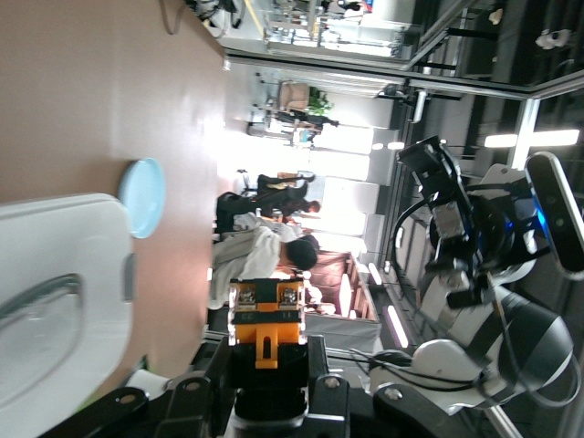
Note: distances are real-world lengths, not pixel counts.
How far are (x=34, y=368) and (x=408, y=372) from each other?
0.541 metres

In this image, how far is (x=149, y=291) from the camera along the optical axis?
0.890 meters

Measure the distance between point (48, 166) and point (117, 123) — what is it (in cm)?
17.5

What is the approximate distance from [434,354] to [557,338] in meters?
0.186

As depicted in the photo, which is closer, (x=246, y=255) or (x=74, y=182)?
(x=74, y=182)

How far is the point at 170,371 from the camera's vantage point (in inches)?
44.36

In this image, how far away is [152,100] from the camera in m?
0.764

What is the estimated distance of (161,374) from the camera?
1052 mm

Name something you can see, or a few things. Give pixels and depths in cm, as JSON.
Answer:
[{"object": "orange switch", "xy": [266, 319], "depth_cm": 14.1}]

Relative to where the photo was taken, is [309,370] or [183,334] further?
[183,334]

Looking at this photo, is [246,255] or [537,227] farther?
[246,255]

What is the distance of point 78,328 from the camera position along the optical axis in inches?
14.67

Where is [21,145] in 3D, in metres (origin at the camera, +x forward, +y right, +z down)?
(0.452, -0.353, -0.100)

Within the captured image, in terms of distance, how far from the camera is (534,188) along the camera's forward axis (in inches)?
12.12

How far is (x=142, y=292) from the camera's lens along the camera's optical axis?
85.8 cm

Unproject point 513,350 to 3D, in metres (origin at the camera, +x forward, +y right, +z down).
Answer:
(0.461, 0.287, 0.168)

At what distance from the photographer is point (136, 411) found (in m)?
0.105

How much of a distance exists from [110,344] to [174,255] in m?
0.601
